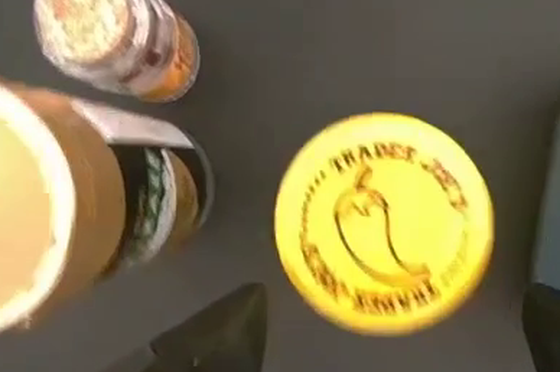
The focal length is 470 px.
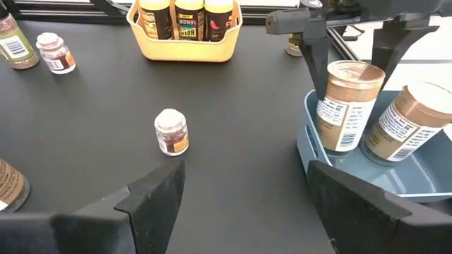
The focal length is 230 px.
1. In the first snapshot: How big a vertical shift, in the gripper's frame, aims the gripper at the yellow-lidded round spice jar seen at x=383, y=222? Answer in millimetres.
20 up
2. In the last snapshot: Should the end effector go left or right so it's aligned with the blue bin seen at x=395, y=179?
right
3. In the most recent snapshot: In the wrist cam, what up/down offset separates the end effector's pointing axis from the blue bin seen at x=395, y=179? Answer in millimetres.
122 down
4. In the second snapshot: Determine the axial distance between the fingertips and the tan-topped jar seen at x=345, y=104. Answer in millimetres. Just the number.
149
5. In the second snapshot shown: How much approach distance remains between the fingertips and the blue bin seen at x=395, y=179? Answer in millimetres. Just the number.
173
